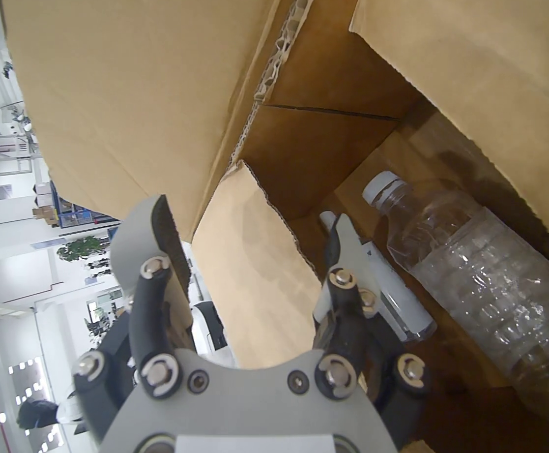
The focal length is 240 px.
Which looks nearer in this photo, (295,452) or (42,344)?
(295,452)

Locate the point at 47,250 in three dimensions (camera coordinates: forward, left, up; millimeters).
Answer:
(5307, 5820, -631)

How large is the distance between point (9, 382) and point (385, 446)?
840.8 centimetres

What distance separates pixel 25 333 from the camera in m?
5.01

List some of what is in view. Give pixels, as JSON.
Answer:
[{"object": "clear plastic bottle", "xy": [476, 269]}, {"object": "white tube", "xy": [387, 289]}]

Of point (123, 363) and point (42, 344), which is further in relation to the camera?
point (42, 344)

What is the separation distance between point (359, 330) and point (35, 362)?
8189mm

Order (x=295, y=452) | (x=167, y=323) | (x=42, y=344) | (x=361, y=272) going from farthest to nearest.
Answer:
1. (x=42, y=344)
2. (x=361, y=272)
3. (x=167, y=323)
4. (x=295, y=452)

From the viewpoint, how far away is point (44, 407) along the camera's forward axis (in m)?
1.19

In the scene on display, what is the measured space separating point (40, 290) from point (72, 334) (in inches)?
55.05

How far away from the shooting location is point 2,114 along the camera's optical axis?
156.11 inches

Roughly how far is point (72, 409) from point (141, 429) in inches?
74.71

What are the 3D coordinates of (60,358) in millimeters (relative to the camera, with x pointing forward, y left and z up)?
(5102, 5228, -3271)

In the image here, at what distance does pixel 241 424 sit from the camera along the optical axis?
2.07 inches

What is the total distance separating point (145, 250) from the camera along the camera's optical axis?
0.09 metres

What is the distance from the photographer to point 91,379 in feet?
0.20

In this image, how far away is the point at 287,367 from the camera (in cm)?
6.3

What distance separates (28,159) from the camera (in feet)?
14.26
